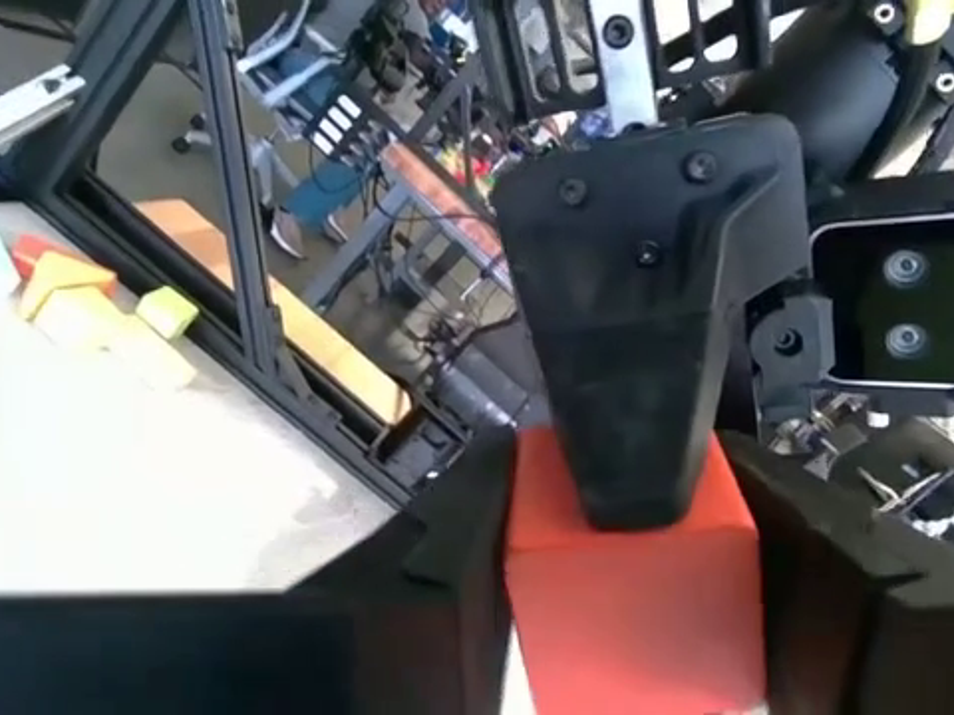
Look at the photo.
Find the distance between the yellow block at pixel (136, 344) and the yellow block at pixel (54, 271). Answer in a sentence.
They're about 6.7 cm apart.
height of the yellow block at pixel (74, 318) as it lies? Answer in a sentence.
Its top is 1.8 cm up.
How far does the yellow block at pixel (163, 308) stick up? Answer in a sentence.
It's 3.1 cm tall.
